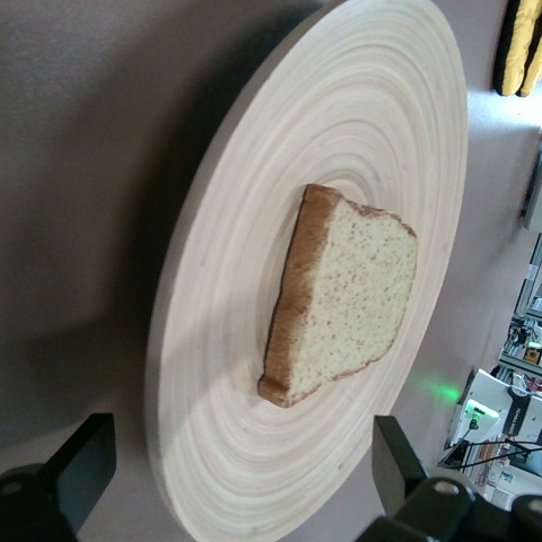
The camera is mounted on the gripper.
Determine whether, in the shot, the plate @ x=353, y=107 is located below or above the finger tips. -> Above
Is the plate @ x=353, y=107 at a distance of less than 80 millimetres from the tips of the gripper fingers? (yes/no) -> No
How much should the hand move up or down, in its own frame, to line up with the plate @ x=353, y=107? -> Up 141 millimetres
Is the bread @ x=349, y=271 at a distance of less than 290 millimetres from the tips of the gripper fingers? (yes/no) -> Yes
